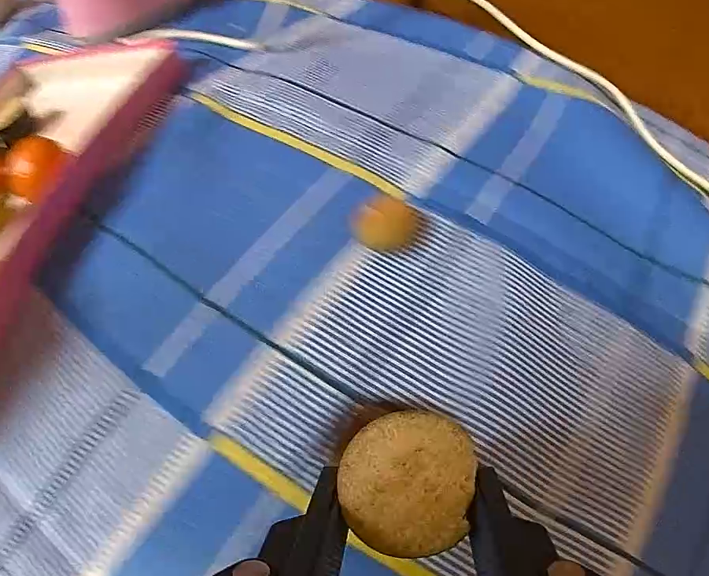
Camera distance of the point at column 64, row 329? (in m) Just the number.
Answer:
0.211
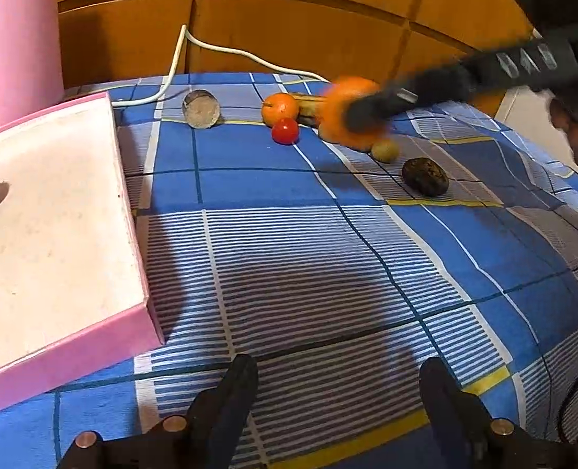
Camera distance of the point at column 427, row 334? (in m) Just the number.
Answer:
0.143
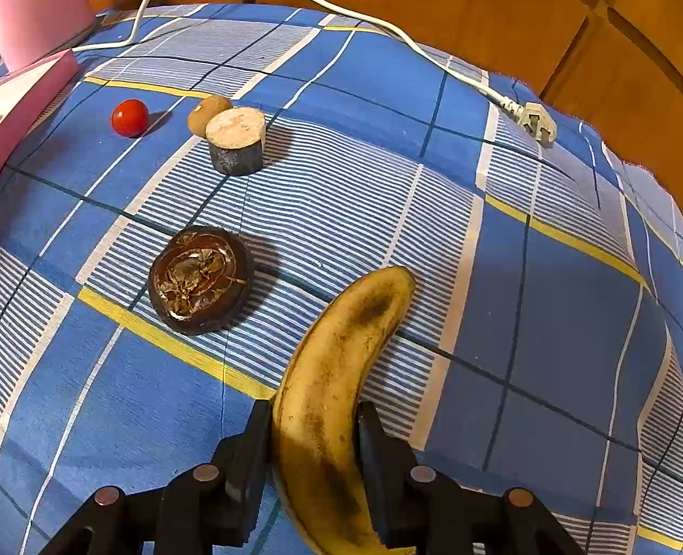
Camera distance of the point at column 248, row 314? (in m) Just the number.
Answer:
0.134
